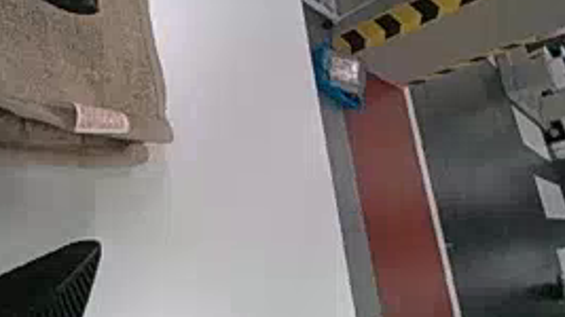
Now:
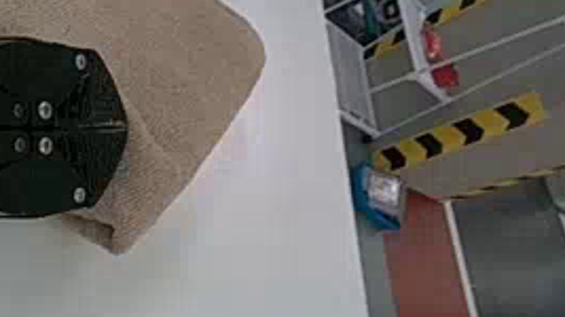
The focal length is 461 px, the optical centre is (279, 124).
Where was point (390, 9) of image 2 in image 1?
out of view
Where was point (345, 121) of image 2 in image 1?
[306, 4]
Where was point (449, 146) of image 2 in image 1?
[407, 26]
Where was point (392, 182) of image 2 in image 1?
[352, 62]
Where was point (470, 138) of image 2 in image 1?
[427, 16]
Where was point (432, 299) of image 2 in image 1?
[391, 173]
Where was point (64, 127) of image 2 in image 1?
moved
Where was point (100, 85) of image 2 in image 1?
moved
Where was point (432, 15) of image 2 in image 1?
out of view
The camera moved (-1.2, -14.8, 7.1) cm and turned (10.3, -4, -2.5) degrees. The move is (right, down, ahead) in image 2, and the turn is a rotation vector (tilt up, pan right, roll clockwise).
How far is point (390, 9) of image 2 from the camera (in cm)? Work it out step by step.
Match in image 1: out of view, so can't triangulate
Depth by eye: about 259.9 cm
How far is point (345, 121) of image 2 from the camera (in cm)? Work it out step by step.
Match in image 1: (306, 4)
Lens distortion: small
Without the rotation = (306, 4) rotated by (-10.3, 4, 2.5) degrees = (341, 91)
Disparity in y = 91 - 121 = -30 px
Pixels from centre = 91 - 124 = -33 px
Depth = (focal length * move down - pixels from centre * move ahead) / disparity = (461 * (-14.8) - (-33) * 7.1) / (-30) = (-6822.8 - (-234.3)) / (-30) = -6588.5 / (-30) = 219.6 cm
